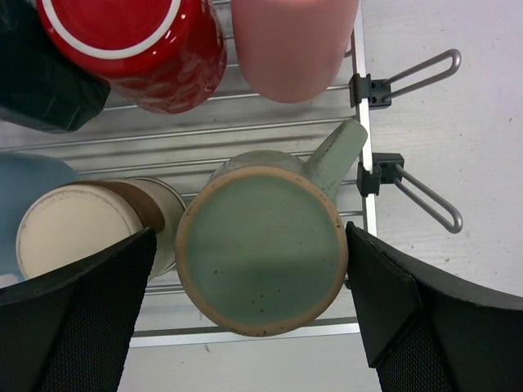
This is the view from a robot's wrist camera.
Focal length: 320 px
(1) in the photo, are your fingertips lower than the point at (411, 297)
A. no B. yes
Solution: A
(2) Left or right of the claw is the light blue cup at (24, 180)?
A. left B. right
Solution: A
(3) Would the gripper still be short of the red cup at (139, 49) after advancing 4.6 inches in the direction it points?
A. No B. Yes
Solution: A
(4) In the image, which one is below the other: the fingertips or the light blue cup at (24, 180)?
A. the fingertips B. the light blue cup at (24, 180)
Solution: A
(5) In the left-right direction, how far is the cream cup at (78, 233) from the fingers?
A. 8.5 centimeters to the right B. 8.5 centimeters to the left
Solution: B
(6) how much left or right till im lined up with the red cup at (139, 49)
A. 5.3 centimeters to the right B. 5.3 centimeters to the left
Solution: B
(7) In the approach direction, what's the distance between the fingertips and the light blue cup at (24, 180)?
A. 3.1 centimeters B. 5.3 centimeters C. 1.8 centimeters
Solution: B
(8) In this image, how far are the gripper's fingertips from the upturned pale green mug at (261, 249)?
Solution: 2.0 centimeters.
